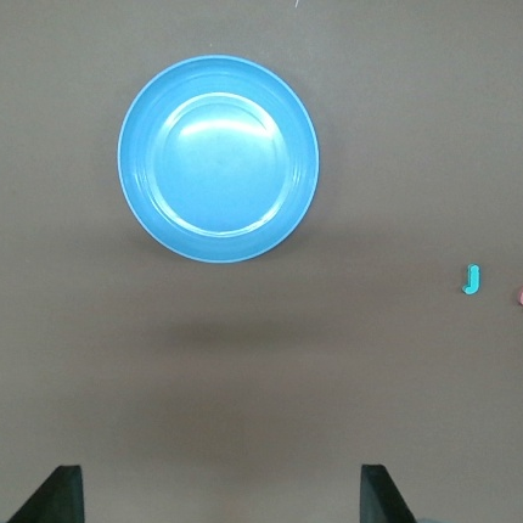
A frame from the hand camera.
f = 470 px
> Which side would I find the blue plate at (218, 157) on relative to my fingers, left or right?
Easy: left.
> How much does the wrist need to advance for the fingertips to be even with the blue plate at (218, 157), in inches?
Around 13.2 inches forward.
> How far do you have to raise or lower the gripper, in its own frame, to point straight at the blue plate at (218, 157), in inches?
Shift 6.9 inches up.
